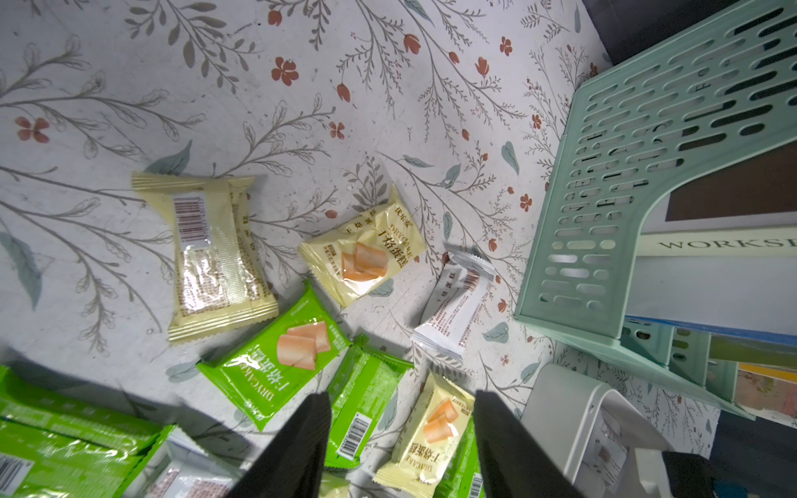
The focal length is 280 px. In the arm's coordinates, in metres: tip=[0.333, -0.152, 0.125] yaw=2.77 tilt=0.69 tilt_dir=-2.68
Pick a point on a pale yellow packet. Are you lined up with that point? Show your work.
Pale yellow packet: at (424, 450)
Spot straight below the gripper: (325, 335)
Offset right in the picture ≈ 0.073 m
Offset up in the picture ≈ -0.089 m
Picture right, in the arm's axes = (cos(yaw), sin(yaw)) = (cos(2.77), sin(2.77)) = (-0.932, 0.363)
Picture up, in the arm's axes = (-sin(yaw), cos(yaw)) = (-0.363, -0.932)
Move = offset right × picture right + offset up × picture up = 0.073 × (-0.932, 0.363) + (-0.089) × (-0.363, -0.932) = (-0.036, 0.109) m
Goal = tip + move = (0.333, -0.152) + (-0.036, 0.109) = (0.297, -0.043) m
Length of the move = √((-0.036)² + 0.109²) = 0.115 m
Lined up (within 0.02 m)? 0.115 ≥ 0.02, so no
